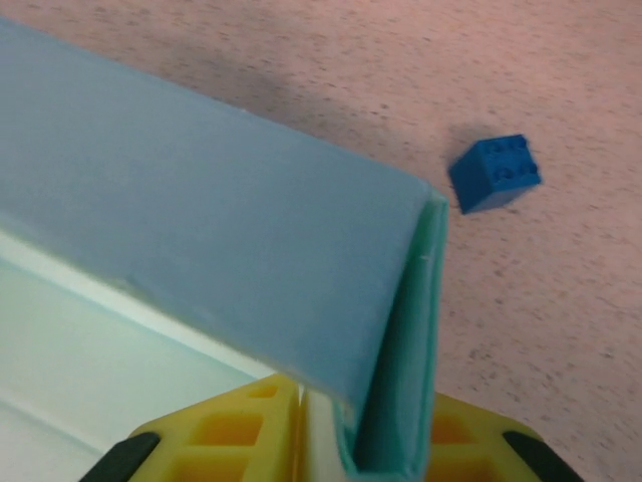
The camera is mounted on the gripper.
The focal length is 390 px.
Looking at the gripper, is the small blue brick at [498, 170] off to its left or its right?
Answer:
right
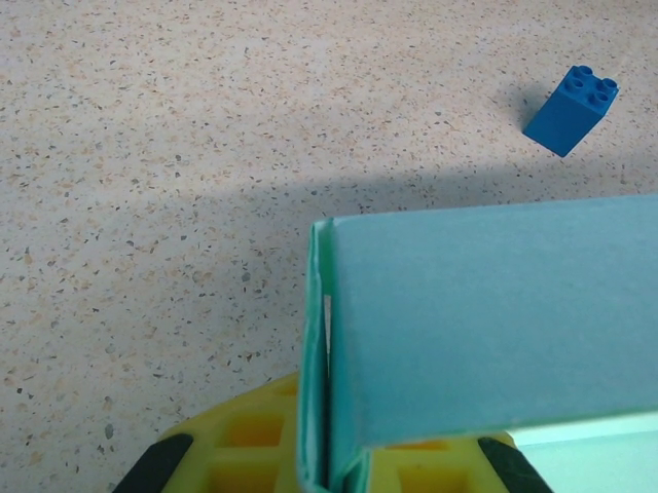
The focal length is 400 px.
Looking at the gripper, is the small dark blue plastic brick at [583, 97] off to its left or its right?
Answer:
right
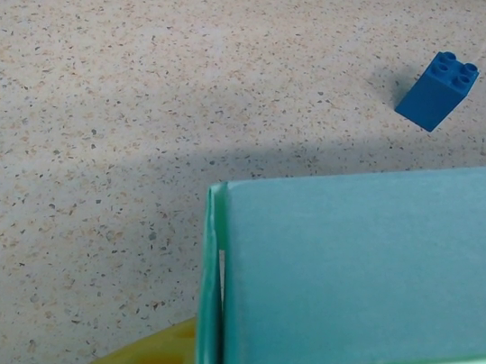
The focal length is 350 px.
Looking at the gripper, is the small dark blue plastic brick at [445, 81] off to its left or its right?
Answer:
right
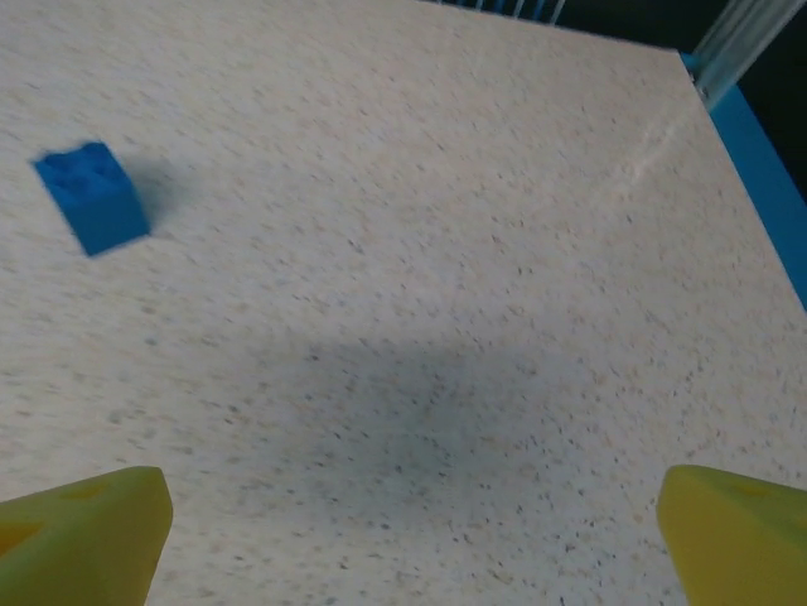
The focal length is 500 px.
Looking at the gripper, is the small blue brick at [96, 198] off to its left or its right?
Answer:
left
